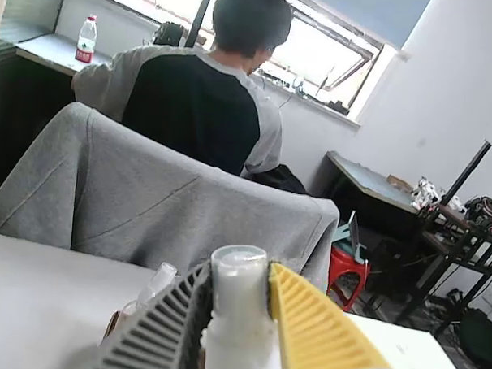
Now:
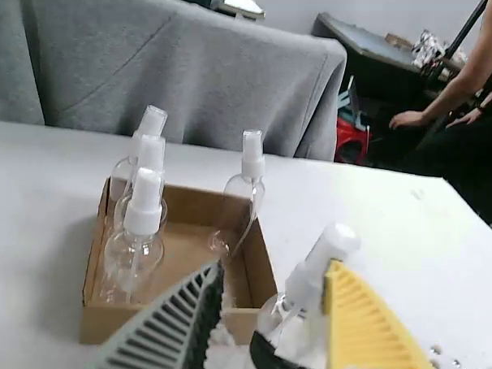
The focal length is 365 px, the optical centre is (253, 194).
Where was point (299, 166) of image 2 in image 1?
hidden
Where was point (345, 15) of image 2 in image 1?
[351, 156]
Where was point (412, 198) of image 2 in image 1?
[397, 354]
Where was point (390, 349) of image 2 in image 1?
on the gripper
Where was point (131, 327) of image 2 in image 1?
on the gripper
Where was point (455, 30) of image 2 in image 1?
[452, 178]
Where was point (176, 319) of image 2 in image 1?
on the gripper
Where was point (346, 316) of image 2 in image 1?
on the gripper
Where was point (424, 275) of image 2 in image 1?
out of view
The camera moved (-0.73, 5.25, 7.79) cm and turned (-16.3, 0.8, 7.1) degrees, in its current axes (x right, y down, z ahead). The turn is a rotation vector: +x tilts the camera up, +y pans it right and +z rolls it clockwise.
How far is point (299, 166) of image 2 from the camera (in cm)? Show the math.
In image 1: hidden, so can't triangulate
Depth by eye ≈ 66.4 cm
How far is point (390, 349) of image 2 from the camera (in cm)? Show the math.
In image 1: it moves with the camera, so can't triangulate
Depth by eye ≈ 8.4 cm
